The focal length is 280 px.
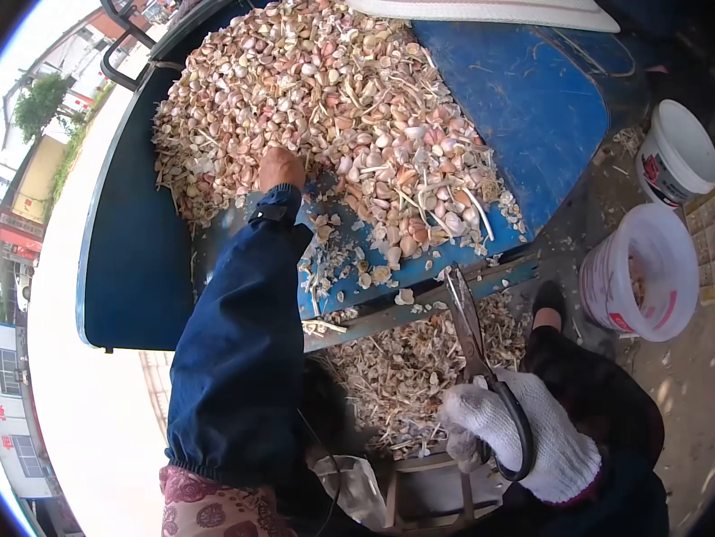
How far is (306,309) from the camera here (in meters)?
0.404

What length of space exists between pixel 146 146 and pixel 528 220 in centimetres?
75.5

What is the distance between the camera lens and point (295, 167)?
14.64 inches

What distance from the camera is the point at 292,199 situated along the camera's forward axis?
1.112 ft

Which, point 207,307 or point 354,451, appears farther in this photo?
point 354,451

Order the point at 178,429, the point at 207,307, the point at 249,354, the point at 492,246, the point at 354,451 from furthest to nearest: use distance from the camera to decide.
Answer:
the point at 354,451 → the point at 492,246 → the point at 207,307 → the point at 249,354 → the point at 178,429

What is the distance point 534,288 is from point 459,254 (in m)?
0.432

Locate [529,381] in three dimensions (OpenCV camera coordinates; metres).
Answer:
(0.121, 0.079, 0.154)

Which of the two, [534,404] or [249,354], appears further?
[249,354]

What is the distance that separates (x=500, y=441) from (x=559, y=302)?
632 mm

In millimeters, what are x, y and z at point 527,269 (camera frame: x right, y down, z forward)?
(224, 1, 313)

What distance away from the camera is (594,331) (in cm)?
51.2

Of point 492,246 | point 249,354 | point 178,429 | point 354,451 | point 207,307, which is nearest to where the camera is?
point 178,429

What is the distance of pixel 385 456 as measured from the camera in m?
0.645

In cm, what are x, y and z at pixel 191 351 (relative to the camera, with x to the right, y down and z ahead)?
(-15.0, 7.3, 20.6)

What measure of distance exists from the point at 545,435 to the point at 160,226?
2.194 feet

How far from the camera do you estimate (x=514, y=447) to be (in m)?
0.121

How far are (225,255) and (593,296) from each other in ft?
2.367

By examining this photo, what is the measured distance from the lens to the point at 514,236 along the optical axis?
320mm

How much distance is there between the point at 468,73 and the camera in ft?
0.875

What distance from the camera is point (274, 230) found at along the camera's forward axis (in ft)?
0.990

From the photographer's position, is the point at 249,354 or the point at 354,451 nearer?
the point at 249,354

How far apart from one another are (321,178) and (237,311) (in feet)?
0.975
